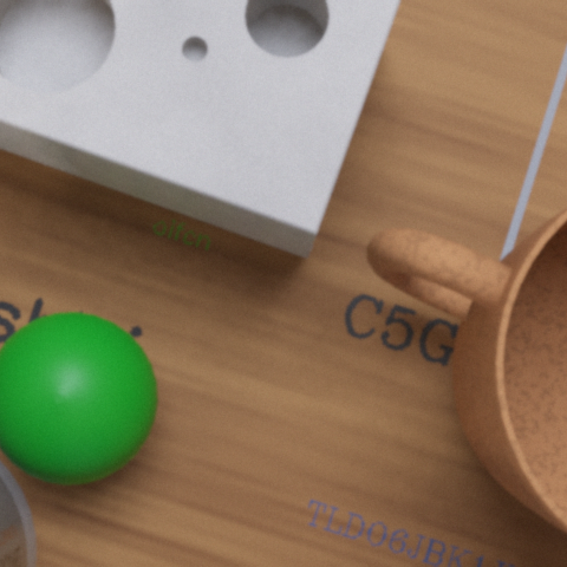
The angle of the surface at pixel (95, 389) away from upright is 67 deg.
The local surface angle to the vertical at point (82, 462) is 41 deg.
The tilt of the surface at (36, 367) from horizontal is 25 deg.
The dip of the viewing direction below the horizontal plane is 86 deg.
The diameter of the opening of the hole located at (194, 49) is 6 millimetres.
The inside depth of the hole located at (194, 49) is 6 millimetres.
